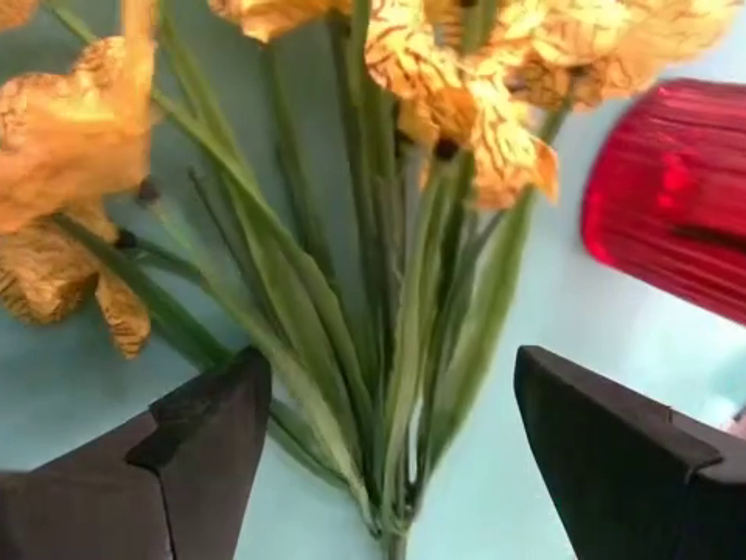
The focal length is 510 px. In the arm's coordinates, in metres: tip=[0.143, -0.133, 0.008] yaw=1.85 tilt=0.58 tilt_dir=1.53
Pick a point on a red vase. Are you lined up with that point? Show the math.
Red vase: at (714, 218)
Spot straight below the gripper: (358, 334)
Gap right in the picture ≈ 0.084 m
Gap up in the picture ≈ 0.023 m
Picture right, in the arm's axes = (cos(yaw), sin(yaw)) = (cos(1.85), sin(1.85)) = (-0.276, 0.961)
Picture up, in the arm's axes = (-sin(yaw), cos(yaw)) = (-0.961, -0.276)
Move = gap right * picture right + gap up * picture up = 0.084 * (-0.276, 0.961) + 0.023 * (-0.961, -0.276) = (-0.045, 0.074) m
Goal = tip + move = (0.143, -0.133) + (-0.045, 0.074) = (0.098, -0.059) m
Length of the move = sqrt((-0.045)^2 + 0.074^2) = 0.087 m
Lined up (within 0.02 m)? 0.087 >= 0.02, so no
